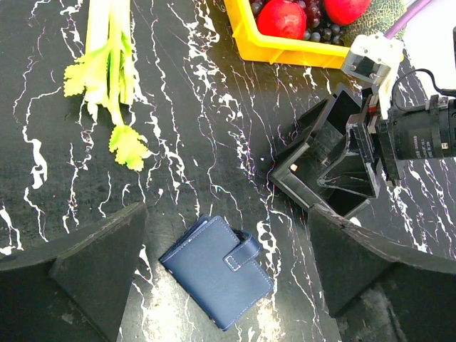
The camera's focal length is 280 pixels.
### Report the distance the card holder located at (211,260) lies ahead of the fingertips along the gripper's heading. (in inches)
1.6

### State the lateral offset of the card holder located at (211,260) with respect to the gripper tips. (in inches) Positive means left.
0.7

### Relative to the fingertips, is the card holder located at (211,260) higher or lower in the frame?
lower

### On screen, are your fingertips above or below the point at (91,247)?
above

